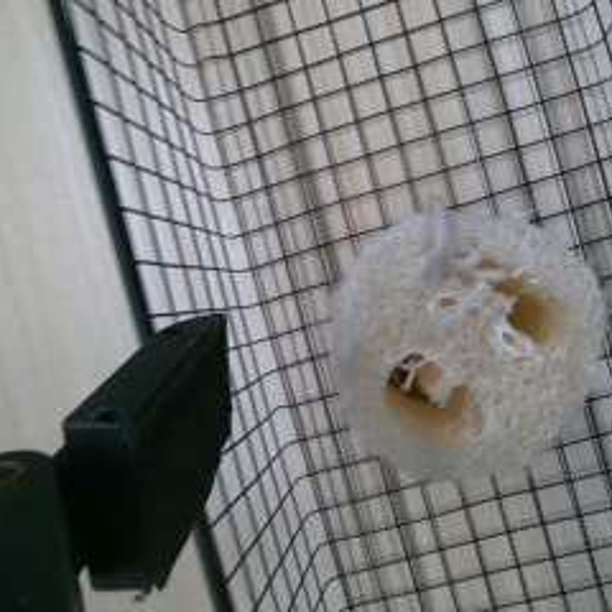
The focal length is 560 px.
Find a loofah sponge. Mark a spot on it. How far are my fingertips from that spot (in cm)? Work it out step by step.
Where the fingertips would meet: pixel (412, 338), depth ≈ 11.2 cm
Loofah sponge: pixel (470, 309), depth ≈ 11.6 cm
Forward = object depth − fingertip depth = 11.6 − 11.2 = 0.4 cm
Right of the fingertips ≈ 1.2 cm
Down from the fingertips ≈ -0.6 cm
Distance = √(forward² + right² + down²) = √(0.4² + 1.2² + (-0.6)²) = 1.4 cm
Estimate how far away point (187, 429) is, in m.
0.08
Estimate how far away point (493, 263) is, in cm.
11.4
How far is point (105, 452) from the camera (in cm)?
6.4
